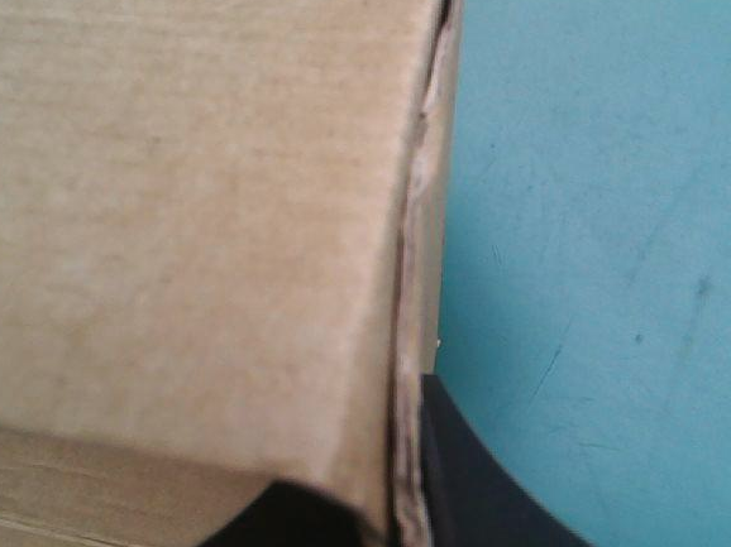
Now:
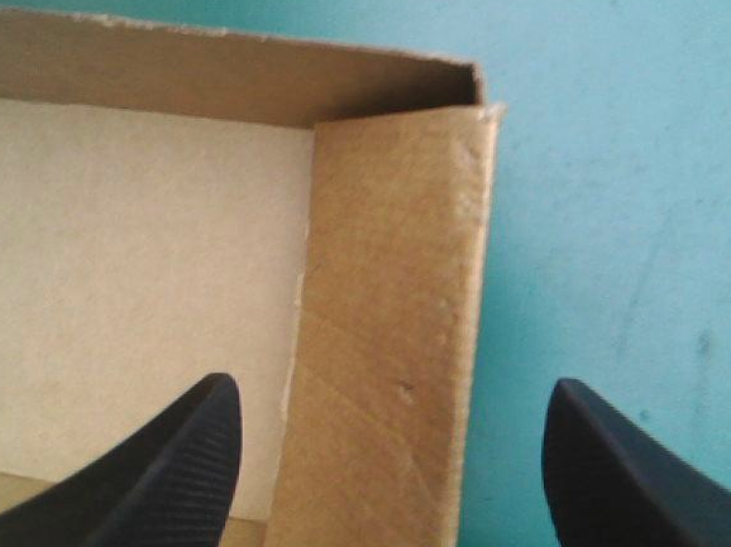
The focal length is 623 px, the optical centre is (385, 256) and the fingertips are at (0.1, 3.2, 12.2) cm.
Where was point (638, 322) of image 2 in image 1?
[649, 259]
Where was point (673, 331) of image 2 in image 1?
[678, 272]
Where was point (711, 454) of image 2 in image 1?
[687, 381]
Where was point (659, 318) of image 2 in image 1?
[668, 259]
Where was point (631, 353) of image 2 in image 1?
[639, 284]
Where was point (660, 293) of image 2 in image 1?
[674, 238]
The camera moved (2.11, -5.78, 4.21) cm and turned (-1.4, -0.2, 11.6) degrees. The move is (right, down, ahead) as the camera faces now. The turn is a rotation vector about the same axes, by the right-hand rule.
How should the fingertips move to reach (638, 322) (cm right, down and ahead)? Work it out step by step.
Match in image 1: (649, 259)
Lens distortion: small
With the camera's turn undone = (649, 259) rotated by (1.4, 0.2, -11.6) degrees = (646, 190)
Disparity in y = 190 − 322 = -132 px
Pixels from centre = 190 − 256 = -66 px
Depth = (focal length × move down − pixels from centre × move ahead) ÷ disparity = (623 × (-5.78) − (-66) × 4.21) ÷ (-132) = (-3600.94 − (-277.86)) ÷ (-132) = -3323.08 ÷ (-132) = 25.2 cm
Right of the camera = (x − centre x) × depth ÷ focal length = (638 − 385) × 25.2 ÷ 623 = 10.2 cm
Down from the camera = (y − centre y) × depth ÷ focal length = (322 − 256) × 25.2 ÷ 623 = 2.7 cm
Offset = (right, down, depth) − fingertips = (10.2, 2.7, 25.2) − (0.1, 3.2, 12.2) = (10.1, -0.5, 13.0) cm
Between the fingers? no
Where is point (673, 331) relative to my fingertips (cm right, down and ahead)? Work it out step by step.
Match in image 1: (678, 272)
Lens distortion: small
With the camera's turn undone = (678, 272) rotated by (1.4, 0.2, -11.6) degrees = (677, 197)
Disparity in y = 197 − 331 = -134 px
Pixels from centre = 197 − 256 = -59 px
Depth = (focal length × move down − pixels from centre × move ahead) ÷ disparity = (623 × (-5.78) − (-59) × 4.21) ÷ (-134) = (-3600.94 − (-248.39)) ÷ (-134) = -3352.55 ÷ (-134) = 25.0 cm
Right of the camera ≈ 11.4 cm
Down from the camera ≈ 3.0 cm
Offset = (right, down, depth) − fingertips = (11.4, 3.0, 25.0) − (0.1, 3.2, 12.2) = (11.3, -0.2, 12.8) cm
Between the fingers? no
